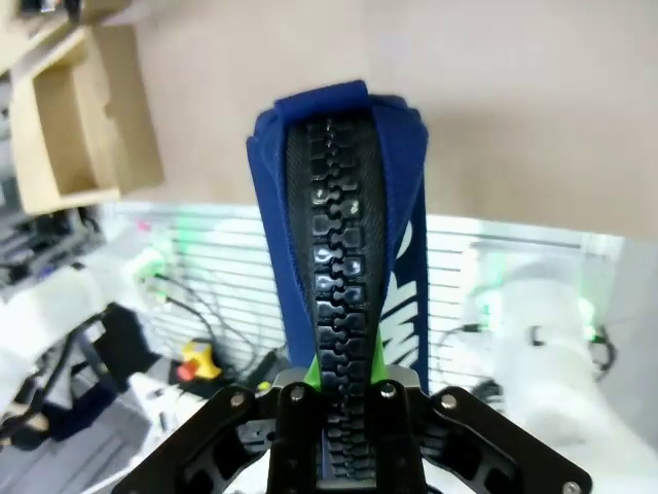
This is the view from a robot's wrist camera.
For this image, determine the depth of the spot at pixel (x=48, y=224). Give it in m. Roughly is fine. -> about 1.98 m
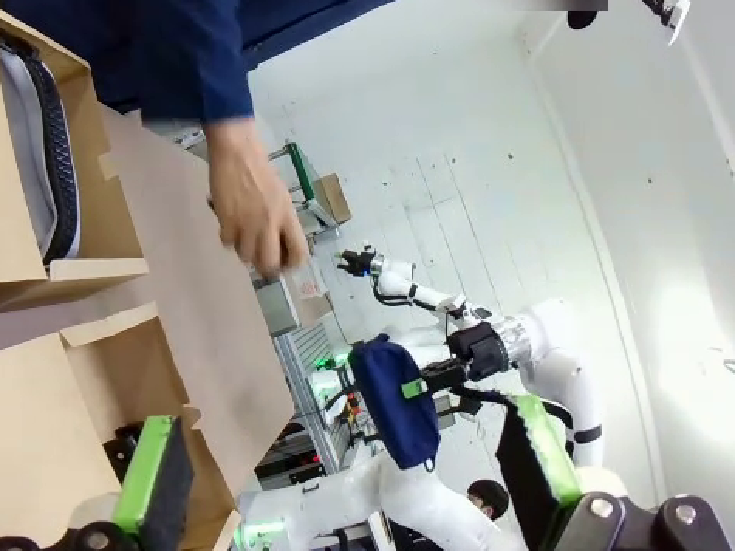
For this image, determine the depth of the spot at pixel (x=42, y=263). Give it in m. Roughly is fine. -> about 0.35 m
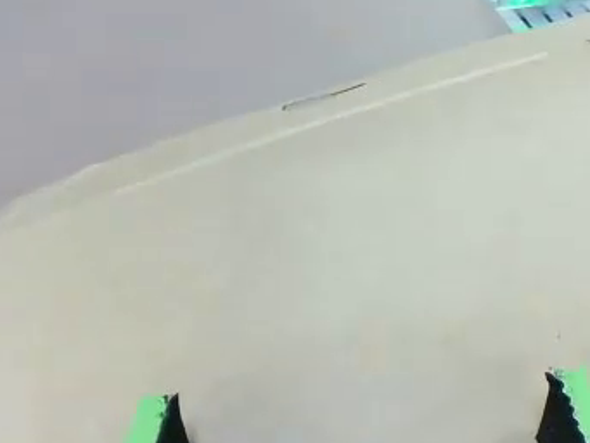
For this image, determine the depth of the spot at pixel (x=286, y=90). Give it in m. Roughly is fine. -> about 0.37 m
